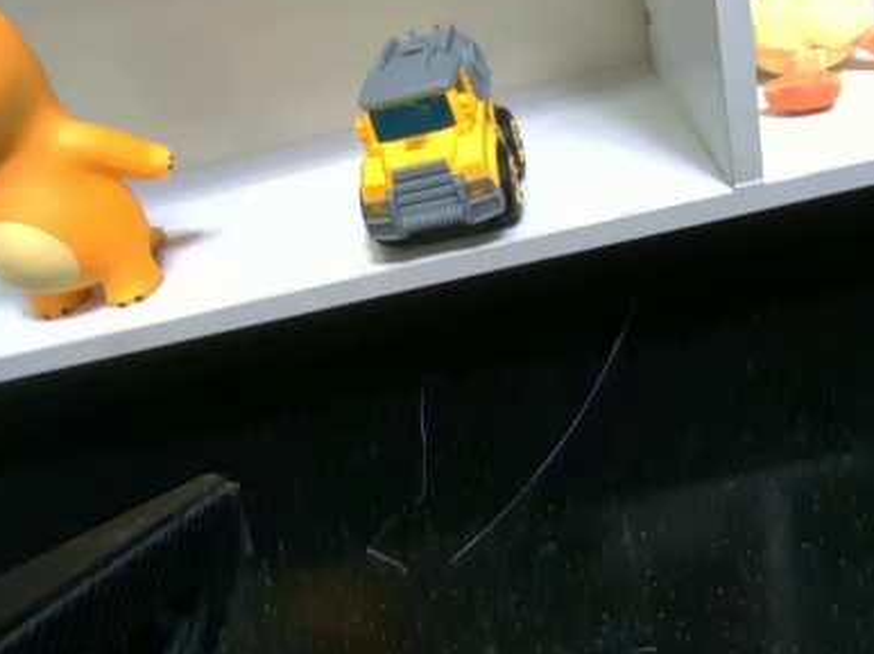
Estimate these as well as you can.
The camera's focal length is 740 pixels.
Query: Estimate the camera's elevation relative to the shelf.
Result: 14.3 cm
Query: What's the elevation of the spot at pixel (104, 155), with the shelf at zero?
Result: 6.2 cm
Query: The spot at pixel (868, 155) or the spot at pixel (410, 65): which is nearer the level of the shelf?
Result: The spot at pixel (868, 155)
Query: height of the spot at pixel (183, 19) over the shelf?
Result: 8.5 cm
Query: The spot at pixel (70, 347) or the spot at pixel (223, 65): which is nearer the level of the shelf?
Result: The spot at pixel (70, 347)
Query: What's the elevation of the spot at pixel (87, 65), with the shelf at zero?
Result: 7.5 cm
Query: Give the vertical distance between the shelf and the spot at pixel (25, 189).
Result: 6.2 cm
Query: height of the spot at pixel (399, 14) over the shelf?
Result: 5.9 cm
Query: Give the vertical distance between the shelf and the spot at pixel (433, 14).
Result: 5.4 cm
